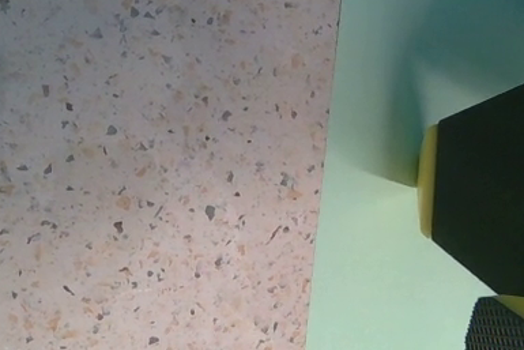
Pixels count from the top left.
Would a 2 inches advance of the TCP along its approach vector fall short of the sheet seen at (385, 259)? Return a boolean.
True

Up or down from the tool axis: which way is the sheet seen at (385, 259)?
Shift down.

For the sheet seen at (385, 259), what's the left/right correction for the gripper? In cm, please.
Approximately 6.1 centimeters to the right.

